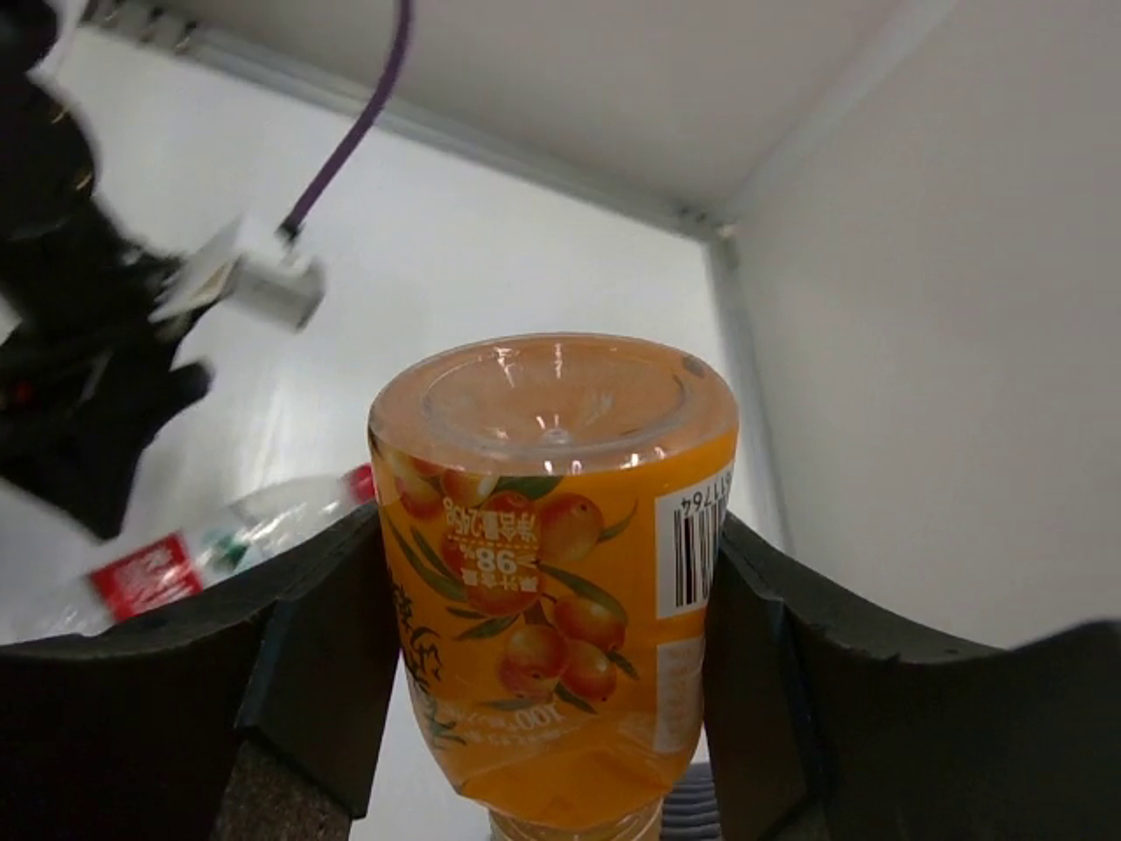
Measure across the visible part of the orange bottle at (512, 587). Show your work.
Physical size ≈ 4.9 cm
Opposite edges: (394, 587), (708, 587)
Apparent size = 708 − 394 = 314 px
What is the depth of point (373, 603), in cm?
11.5
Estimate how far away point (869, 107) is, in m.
0.76
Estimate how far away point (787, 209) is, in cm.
85.1
